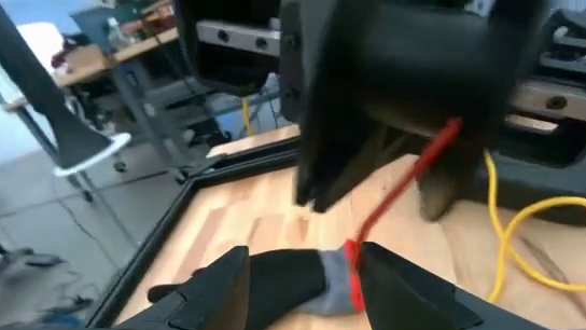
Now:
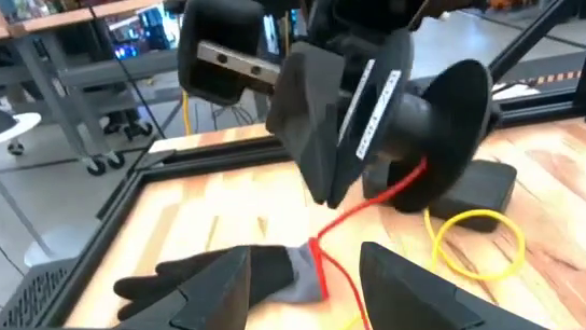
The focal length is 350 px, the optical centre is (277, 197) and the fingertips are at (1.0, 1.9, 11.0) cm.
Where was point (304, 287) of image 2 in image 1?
[336, 297]
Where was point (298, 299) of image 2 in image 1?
[330, 310]
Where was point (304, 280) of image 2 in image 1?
[336, 289]
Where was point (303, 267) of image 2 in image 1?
[335, 274]
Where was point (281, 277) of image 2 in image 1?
[312, 285]
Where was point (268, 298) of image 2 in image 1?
[298, 308]
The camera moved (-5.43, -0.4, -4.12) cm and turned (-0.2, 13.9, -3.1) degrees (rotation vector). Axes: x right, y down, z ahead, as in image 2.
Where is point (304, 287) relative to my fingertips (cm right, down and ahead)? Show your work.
Match in image 1: (336, 297)
Lens distortion: small
With the camera's turn undone = (336, 297) rotated by (0.2, -13.9, 3.1) degrees = (245, 295)
Parallax in x = 245 - 304 = -59 px
Pixels from centre = 245 - 277 = -32 px
Depth = (focal length × move right - pixels from centre × move ahead) / parallax = (350 × (-5.43) - (-32) × (-4.12)) / (-59) = (-1900.5 - 131.84) / (-59) = -2032.34 / (-59) = 34.4 cm
Right of the camera = (x - centre x) × depth / focal length = (304 - 277) × 34.4 / 350 = 2.7 cm
Down from the camera = (y - centre y) × depth / focal length = (287 - 197) × 34.4 / 350 = 8.8 cm
Offset = (right, down, depth) - fingertips = (2.7, 8.8, 34.4) - (1.0, 1.9, 11.0) = (1.7, 6.9, 23.4) cm
Between the fingers? no
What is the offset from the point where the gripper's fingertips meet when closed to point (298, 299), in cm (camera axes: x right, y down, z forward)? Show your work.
Match in image 1: (330, 310)
Lens distortion: small
With the camera's turn undone = (330, 310) rotated by (0.2, -13.9, 3.1) degrees = (239, 308)
Parallax in x = 239 - 298 = -59 px
Pixels from centre = 239 - 277 = -38 px
Depth = (focal length × move right - pixels from centre × move ahead) / parallax = (350 × (-5.43) - (-38) × (-4.12)) / (-59) = (-1900.5 - 156.56) / (-59) = -2057.06 / (-59) = 34.9 cm
Right of the camera = (x - centre x) × depth / focal length = (298 - 277) × 34.9 / 350 = 2.1 cm
Down from the camera = (y - centre y) × depth / focal length = (299 - 197) × 34.9 / 350 = 10.2 cm
Offset = (right, down, depth) - fingertips = (2.1, 10.2, 34.9) - (1.0, 1.9, 11.0) = (1.1, 8.3, 23.9) cm
Between the fingers? no
